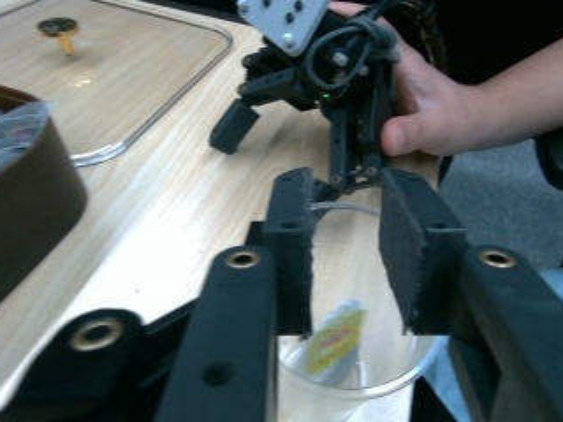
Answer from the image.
### What width must the gripper clear to close on the packet?
1) 2.7 centimetres 2) 7.4 centimetres 3) 1.6 centimetres 4) 4.4 centimetres
1) 2.7 centimetres

### how big is the packet lengthwise
1) 5.0 centimetres 2) 18.9 centimetres 3) 9.8 centimetres
1) 5.0 centimetres

### Please determine how far apart the packet at pixel (335, 338) and the cup at pixel (356, 364) are. Give it in cm.
1.7 centimetres

